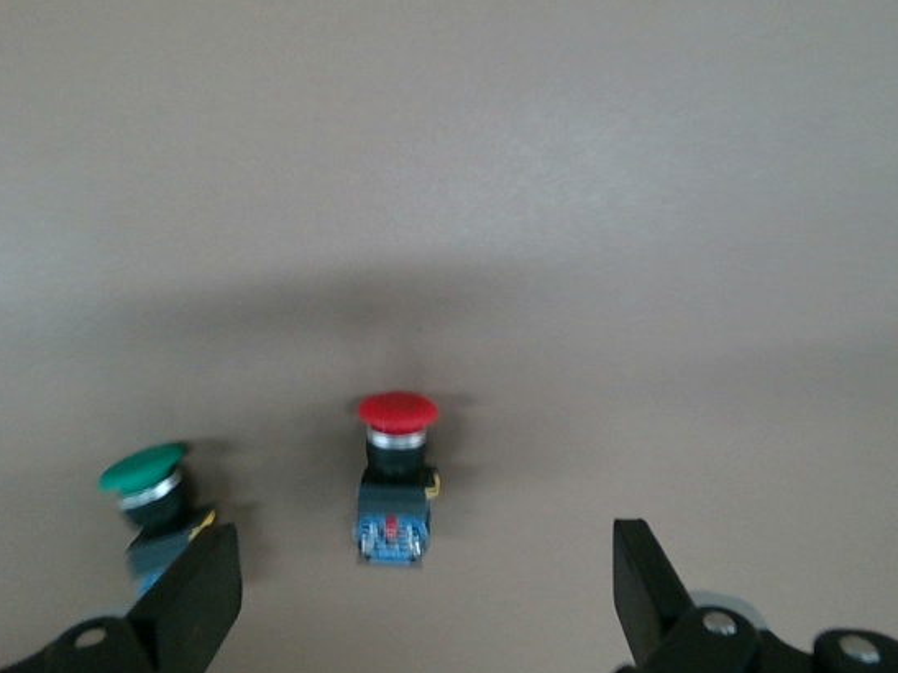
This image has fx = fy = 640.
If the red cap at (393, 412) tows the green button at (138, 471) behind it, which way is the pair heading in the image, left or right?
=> Right.
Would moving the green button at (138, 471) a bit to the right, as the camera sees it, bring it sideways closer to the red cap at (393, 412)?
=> Yes.
